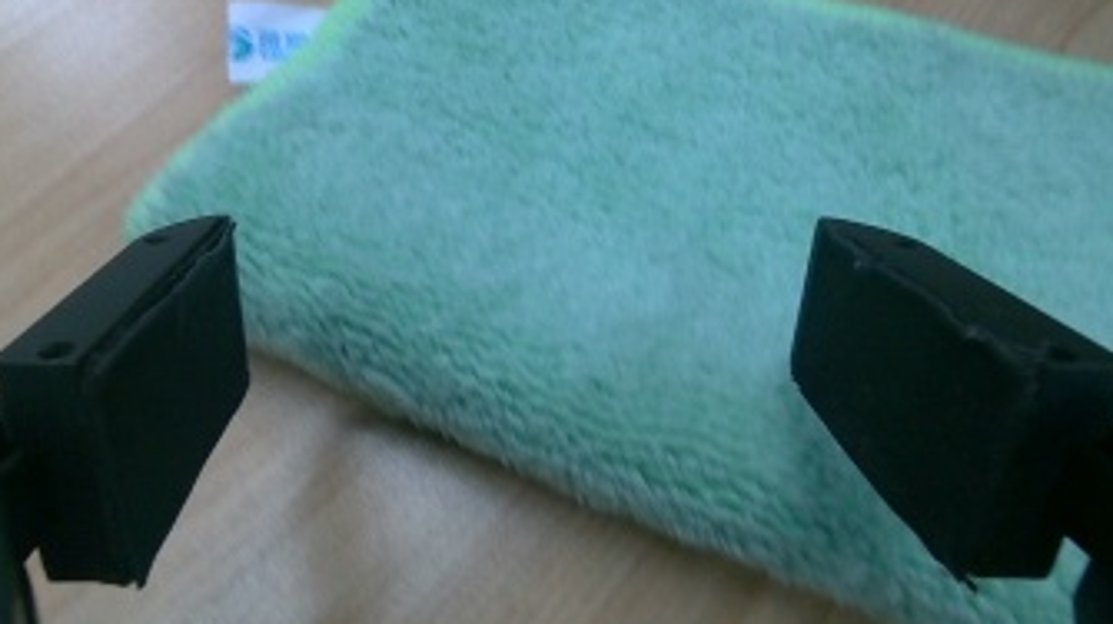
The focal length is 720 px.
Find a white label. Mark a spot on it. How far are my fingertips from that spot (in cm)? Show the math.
Where the fingertips would meet: pixel (507, 238), depth ≈ 10.8 cm
White label: pixel (270, 28), depth ≈ 17.9 cm
Ahead = object depth − fingertip depth = 17.9 − 10.8 = 7.1 cm
Right of the fingertips ≈ -5.6 cm
Down from the fingertips ≈ -5.6 cm
Total distance = √(ahead² + right² + down²) = √(7.1² + (-5.6)² + (-5.6)²) = 10.6 cm
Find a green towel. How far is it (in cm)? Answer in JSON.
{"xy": [526, 177], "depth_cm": 14.7}
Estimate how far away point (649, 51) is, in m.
0.167
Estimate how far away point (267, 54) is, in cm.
17.5
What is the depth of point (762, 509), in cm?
10.4
